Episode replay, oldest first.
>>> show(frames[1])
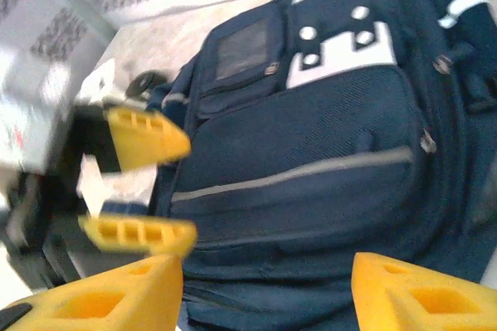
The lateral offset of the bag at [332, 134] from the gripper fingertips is 2.2 inches to the right.
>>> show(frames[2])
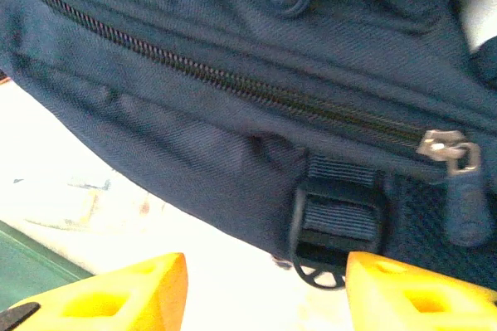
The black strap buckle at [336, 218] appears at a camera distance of 4.6 inches.
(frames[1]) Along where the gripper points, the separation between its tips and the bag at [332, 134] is 7.1 inches.
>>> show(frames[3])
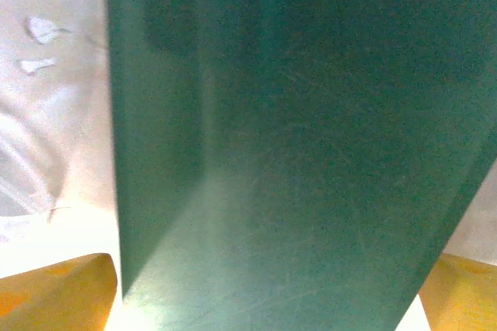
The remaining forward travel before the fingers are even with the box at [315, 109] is 0.2 inches.
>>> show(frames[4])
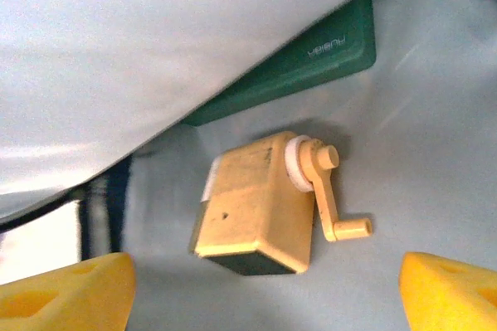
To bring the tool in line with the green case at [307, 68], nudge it right.
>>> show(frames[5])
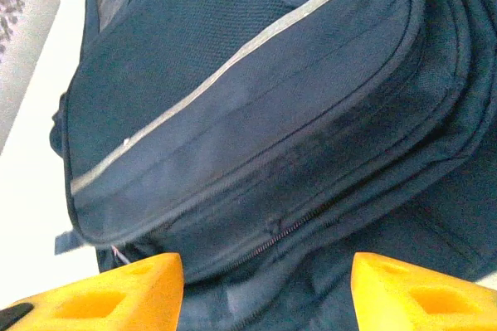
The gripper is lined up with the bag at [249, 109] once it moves 0.3 inches to the left and 0.9 inches up.
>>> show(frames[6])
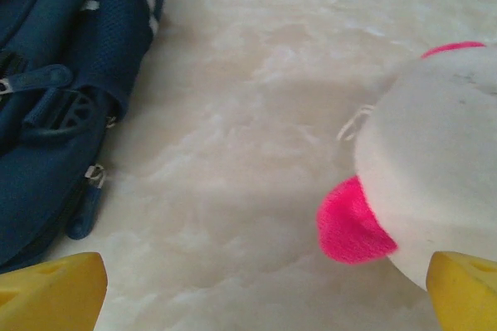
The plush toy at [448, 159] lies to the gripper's right.
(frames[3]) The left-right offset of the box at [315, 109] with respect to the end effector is 0.4 inches to the right.
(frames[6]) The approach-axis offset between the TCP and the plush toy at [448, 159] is 1.4 inches.
